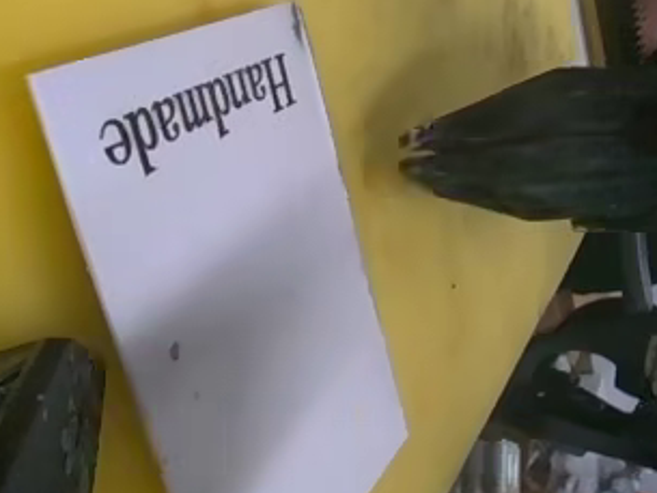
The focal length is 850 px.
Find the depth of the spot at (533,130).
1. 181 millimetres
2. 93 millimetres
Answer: 1.
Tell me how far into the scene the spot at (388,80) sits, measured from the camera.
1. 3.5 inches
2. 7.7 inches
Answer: 2.
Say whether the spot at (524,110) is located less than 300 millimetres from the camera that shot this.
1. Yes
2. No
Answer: 1.
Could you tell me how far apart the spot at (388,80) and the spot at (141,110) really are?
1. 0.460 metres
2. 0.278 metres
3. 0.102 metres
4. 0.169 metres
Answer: 3.
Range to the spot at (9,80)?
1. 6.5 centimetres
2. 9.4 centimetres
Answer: 2.
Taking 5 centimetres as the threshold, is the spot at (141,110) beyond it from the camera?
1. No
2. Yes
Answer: 2.
